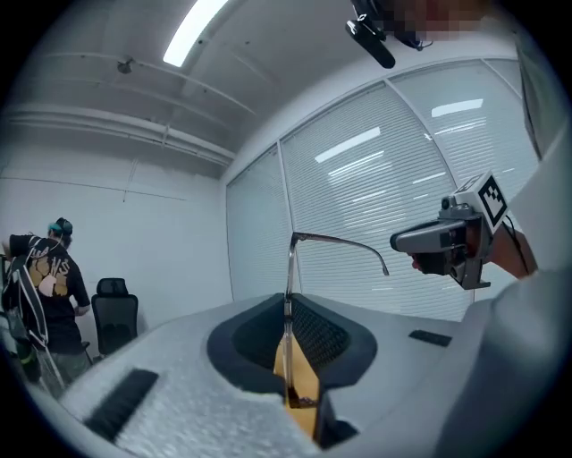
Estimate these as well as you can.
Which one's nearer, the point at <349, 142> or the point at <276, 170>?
the point at <349, 142>
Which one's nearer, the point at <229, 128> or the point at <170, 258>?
the point at <170, 258>
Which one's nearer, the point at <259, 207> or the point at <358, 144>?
the point at <358, 144>
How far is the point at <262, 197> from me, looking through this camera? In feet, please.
4.5 feet
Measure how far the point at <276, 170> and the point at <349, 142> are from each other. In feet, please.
2.3 feet
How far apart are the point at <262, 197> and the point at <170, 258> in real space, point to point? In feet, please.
4.6 feet
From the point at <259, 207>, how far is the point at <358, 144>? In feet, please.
3.4 feet
